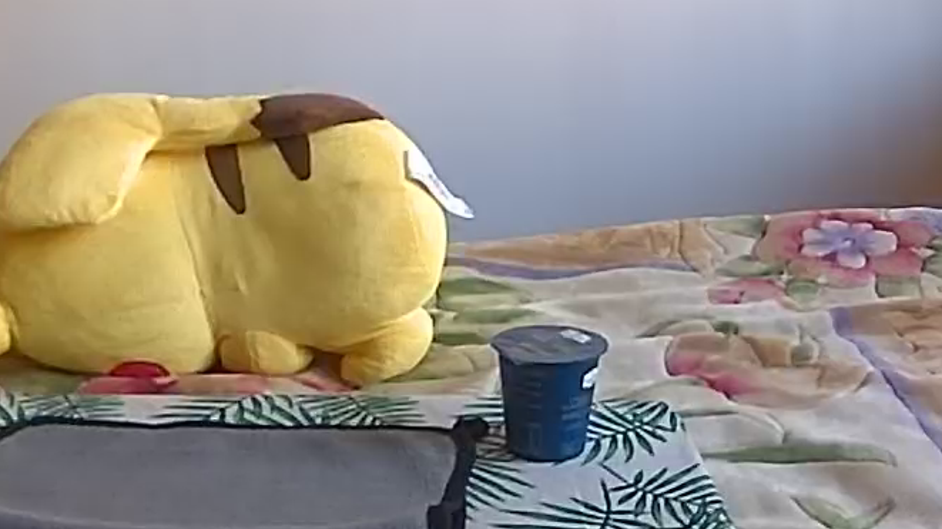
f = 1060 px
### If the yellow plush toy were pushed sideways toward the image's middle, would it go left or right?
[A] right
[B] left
A

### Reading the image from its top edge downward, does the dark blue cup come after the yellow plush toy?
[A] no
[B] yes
B

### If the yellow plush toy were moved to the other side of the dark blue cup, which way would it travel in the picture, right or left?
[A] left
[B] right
B

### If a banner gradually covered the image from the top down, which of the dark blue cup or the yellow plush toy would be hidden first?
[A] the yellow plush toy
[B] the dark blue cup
A

